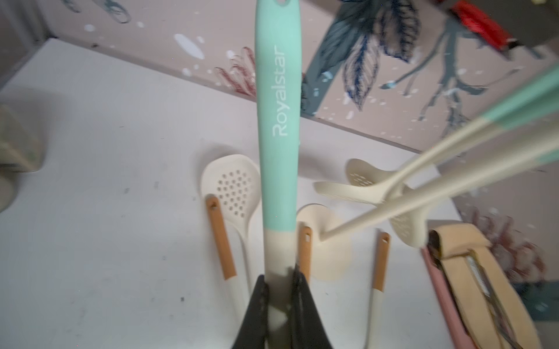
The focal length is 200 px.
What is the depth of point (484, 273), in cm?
54.2
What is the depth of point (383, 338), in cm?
35.7
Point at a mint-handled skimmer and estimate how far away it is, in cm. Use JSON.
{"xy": [278, 17], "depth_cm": 6.0}
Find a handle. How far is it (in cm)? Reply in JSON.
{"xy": [212, 202], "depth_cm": 31.8}
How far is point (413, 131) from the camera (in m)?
0.715
